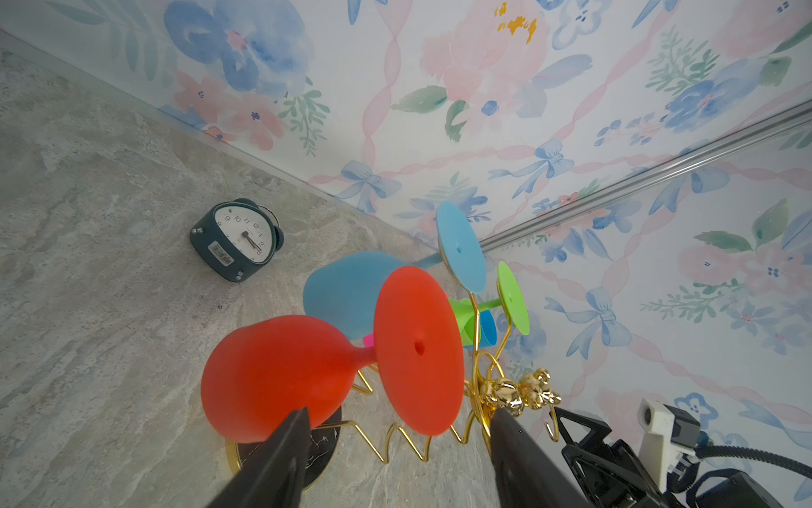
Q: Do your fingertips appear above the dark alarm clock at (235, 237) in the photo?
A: no
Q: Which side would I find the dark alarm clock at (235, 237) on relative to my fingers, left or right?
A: left
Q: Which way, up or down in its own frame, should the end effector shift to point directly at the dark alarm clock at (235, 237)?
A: down
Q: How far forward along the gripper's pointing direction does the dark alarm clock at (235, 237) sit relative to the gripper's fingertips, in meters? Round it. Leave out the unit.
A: 0.26
